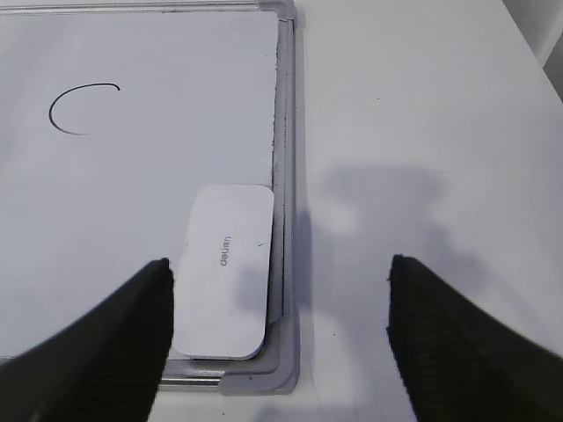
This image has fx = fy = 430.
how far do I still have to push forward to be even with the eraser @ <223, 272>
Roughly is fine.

Around 14 centimeters to go.

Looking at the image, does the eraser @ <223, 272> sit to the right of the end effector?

no

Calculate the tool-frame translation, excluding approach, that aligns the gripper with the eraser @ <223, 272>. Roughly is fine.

It's 3 centimeters left and 9 centimeters down in the gripper's frame.

